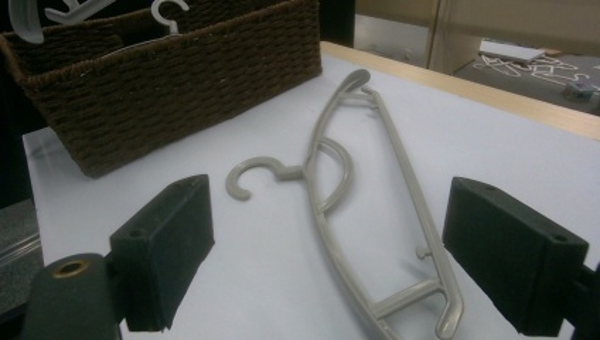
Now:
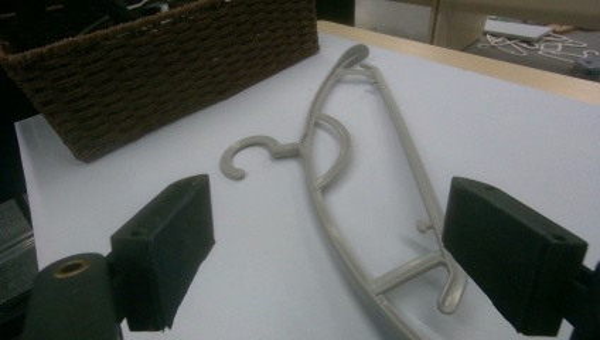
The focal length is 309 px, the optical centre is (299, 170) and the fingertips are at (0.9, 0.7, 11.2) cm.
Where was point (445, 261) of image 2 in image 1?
[442, 288]
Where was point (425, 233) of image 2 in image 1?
[424, 259]
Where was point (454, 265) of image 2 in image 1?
[452, 289]
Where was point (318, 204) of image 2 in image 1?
[321, 227]
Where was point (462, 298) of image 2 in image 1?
[459, 324]
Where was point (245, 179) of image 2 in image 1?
[250, 200]
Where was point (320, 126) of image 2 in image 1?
[323, 149]
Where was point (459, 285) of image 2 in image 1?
[456, 311]
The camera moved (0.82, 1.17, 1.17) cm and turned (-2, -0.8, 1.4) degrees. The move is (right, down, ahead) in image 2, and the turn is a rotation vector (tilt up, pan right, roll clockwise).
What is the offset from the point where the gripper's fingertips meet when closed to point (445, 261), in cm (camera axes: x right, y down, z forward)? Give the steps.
Same point in image 1: (442, 288)
Lens distortion: small
Corrected for the turn = (442, 288) rotated by (2, 0.8, -1.4) degrees = (448, 273)
Disparity in y = 273 - 261 = 12 px
Pixels from centre = 273 - 170 = 103 px
Depth = (focal length * move down - pixels from centre * move ahead) / disparity = (309 * 1.17 - 103 * 1.17) / 12 = (361.53 - 120.51) / 12 = 241.02 / 12 = 20.1 cm
Right of the camera = (x - centre x) * depth / focal length = (445 - 299) * 20.1 / 309 = 9.5 cm
Down from the camera = (y - centre y) * depth / focal length = (261 - 170) * 20.1 / 309 = 5.9 cm
Offset = (right, down, depth) - fingertips = (9.5, 5.9, 20.1) - (0.9, 0.7, 11.2) = (8.6, 5.2, 8.9) cm
Between the fingers? no
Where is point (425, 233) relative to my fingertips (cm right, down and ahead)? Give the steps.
Same point in image 1: (424, 259)
Lens distortion: small, but there's too little parallax to triangulate reliably
Depth ~ 22.8 cm
Right of the camera = (x - centre x) * depth / focal length = (425 - 299) * 22.8 / 309 = 9.3 cm
Down from the camera = (y - centre y) * depth / focal length = (233 - 170) * 22.8 / 309 = 4.6 cm
Offset = (right, down, depth) - fingertips = (9.3, 4.6, 22.8) - (0.9, 0.7, 11.2) = (8.4, 3.9, 11.6) cm
Between the fingers? no
